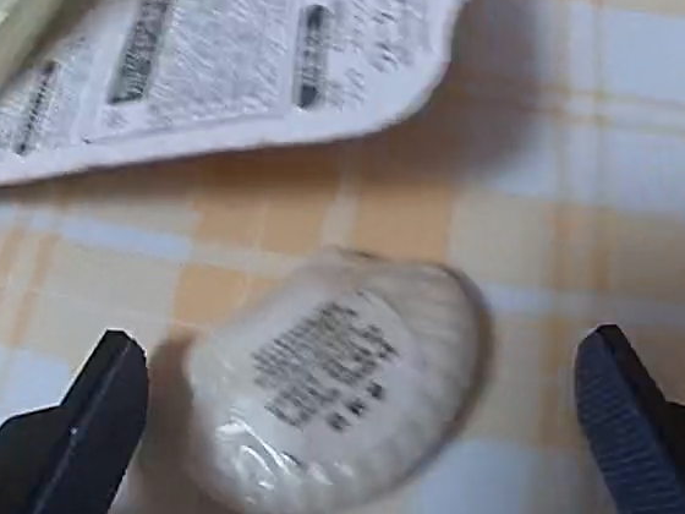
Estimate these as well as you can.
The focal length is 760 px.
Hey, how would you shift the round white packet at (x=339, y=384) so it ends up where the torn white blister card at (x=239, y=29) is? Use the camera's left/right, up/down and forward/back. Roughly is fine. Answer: Left by 2 centimeters, up by 6 centimeters and forward by 1 centimeter.
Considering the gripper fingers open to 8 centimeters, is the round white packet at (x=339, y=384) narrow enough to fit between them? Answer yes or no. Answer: Yes.
